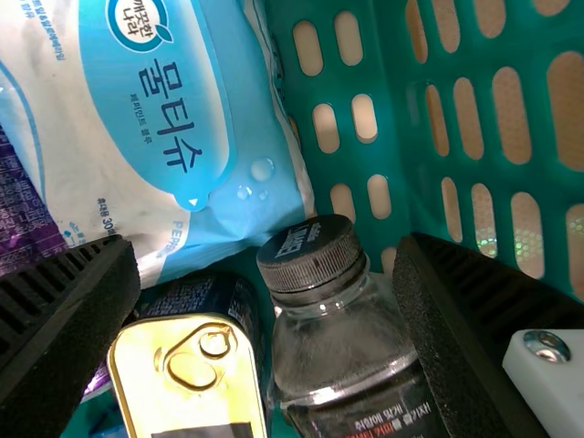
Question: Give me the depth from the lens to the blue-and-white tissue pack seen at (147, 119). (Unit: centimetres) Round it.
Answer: Approx. 12 cm.

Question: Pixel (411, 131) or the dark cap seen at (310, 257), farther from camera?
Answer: Pixel (411, 131).

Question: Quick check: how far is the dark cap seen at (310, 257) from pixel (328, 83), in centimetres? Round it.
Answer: Approx. 8 cm.

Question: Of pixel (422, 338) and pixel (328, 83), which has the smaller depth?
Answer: Pixel (422, 338).

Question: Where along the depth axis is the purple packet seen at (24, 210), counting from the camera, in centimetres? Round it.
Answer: Approx. 12 cm.

